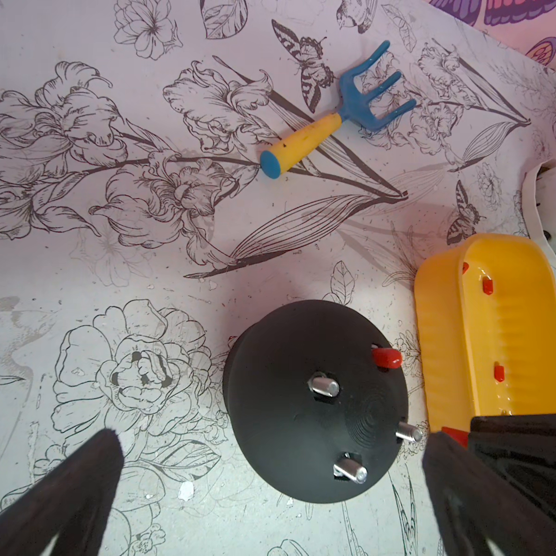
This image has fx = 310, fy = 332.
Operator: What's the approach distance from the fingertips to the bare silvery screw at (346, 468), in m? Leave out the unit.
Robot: 0.035
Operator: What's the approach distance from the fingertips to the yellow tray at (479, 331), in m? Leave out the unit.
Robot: 0.251
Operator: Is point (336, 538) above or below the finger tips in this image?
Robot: below
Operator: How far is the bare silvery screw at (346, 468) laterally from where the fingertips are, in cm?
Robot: right 3.6
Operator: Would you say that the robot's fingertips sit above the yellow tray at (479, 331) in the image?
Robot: no
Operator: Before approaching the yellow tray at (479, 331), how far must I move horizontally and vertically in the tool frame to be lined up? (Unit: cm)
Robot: right 25.5 and down 14.6
